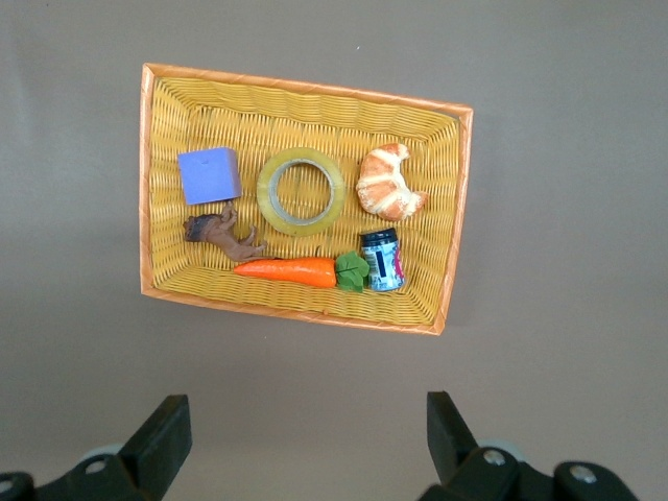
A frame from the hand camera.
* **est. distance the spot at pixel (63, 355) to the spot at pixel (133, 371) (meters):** 0.106
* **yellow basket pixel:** (303, 95)
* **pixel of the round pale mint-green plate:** not in view
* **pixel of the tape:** (301, 191)
